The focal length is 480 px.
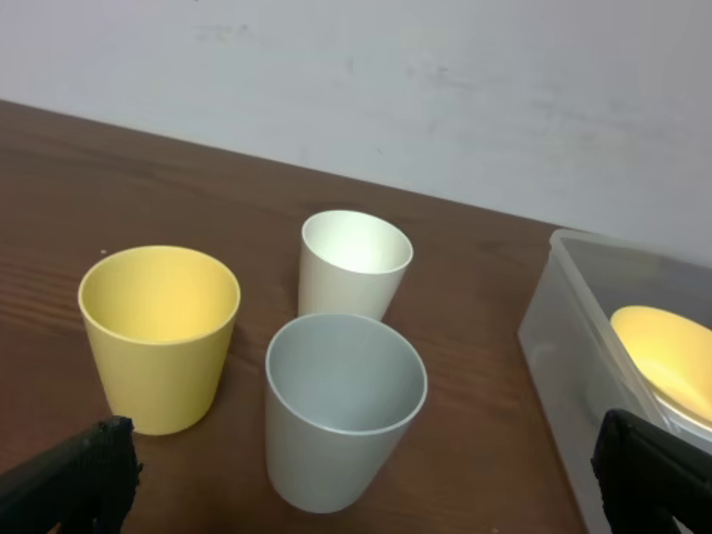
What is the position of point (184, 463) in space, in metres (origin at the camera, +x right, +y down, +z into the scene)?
(-0.091, 0.105, 0.255)

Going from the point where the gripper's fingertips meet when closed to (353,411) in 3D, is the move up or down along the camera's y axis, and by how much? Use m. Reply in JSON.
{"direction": "down", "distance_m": 0.050}

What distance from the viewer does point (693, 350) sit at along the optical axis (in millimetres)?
362

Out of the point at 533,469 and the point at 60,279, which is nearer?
the point at 533,469

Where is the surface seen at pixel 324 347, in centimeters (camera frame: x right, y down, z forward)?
(-1.7, 4.3, 25.8)

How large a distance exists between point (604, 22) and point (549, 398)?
0.394 meters

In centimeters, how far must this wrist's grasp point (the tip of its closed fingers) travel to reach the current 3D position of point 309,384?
18.2

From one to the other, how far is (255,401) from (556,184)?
0.463 m

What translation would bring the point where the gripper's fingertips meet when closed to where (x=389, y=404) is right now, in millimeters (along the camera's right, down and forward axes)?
(18, 38, 156)

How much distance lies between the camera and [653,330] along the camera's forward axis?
1.214 ft

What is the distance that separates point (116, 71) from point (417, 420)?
1.638 feet

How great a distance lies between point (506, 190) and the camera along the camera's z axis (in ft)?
1.959

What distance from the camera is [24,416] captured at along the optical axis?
0.257 metres

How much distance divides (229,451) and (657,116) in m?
0.563

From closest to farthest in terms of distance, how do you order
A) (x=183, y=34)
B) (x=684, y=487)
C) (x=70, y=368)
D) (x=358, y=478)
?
(x=684, y=487) < (x=358, y=478) < (x=70, y=368) < (x=183, y=34)

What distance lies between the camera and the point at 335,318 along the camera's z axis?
25.0cm

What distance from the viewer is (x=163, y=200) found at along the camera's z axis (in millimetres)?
465

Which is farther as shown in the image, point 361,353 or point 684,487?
point 361,353

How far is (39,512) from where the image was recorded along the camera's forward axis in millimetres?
69

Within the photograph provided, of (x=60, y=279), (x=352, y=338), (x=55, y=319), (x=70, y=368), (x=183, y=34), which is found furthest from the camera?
(x=183, y=34)

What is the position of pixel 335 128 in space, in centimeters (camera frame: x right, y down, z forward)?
(-2.3, -16.2, 56.4)

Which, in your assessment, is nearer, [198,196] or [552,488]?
[552,488]

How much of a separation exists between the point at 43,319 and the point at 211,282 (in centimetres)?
13.6

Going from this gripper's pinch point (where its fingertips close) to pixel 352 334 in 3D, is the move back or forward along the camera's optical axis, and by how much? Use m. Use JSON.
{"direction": "forward", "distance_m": 0.162}

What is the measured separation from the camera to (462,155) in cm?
57.5

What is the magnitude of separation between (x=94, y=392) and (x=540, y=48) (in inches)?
20.29

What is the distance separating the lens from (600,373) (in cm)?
27.2
